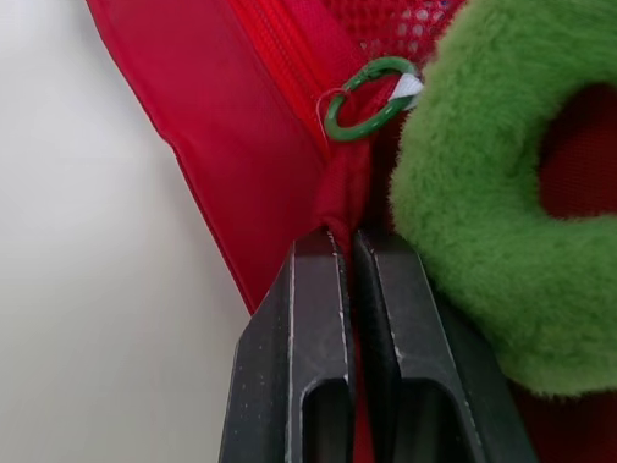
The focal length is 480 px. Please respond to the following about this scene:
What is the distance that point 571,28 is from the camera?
0.067m

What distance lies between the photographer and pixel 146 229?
10.9cm

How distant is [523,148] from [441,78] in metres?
0.017

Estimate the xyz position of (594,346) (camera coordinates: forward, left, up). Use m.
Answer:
(0.063, -0.037, -0.015)

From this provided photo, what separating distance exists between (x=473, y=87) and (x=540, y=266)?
2.8 centimetres

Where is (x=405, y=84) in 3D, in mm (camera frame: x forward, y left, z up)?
(89, -18, 28)

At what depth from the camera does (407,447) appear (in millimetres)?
63

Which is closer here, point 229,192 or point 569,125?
point 569,125

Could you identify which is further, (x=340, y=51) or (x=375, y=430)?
(x=340, y=51)

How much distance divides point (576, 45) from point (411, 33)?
0.141 feet

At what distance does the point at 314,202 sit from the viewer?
0.314 feet

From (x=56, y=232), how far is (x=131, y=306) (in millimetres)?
26

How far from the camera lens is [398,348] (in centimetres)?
6.1

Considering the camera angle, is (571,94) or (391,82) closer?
(571,94)

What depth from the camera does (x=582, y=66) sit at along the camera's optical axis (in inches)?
2.70

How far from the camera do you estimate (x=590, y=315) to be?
0.207 ft

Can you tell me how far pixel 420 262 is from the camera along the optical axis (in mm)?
74

